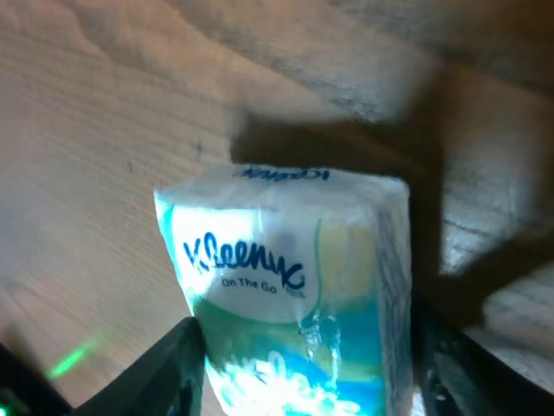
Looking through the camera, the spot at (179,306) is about 0.16 m away.
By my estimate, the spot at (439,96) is 0.07 m from the camera.
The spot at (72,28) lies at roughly 0.12 m from the camera.
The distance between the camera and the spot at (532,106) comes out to 0.06 m.
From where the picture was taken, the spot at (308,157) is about 0.09 m away.
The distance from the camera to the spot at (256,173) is 0.09 m.
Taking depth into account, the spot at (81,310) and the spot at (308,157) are 0.21 m apart.
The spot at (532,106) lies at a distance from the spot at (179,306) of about 0.14 m.
